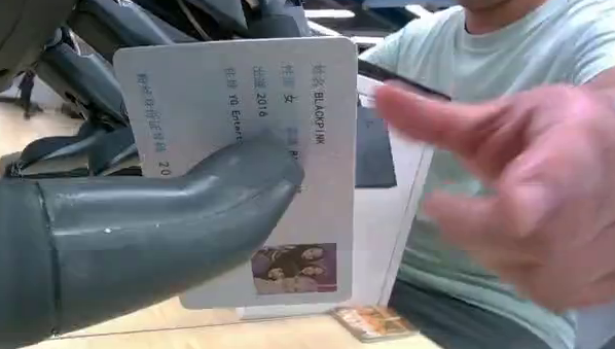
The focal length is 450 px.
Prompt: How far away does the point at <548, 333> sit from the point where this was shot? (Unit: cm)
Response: 69.5

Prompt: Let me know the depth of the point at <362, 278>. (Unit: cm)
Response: 51.2

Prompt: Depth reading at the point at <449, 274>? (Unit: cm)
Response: 75.0

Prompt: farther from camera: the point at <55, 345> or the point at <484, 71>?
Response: point at <484, 71>

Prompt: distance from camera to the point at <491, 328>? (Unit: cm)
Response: 68.0

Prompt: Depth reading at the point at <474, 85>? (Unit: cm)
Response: 64.6

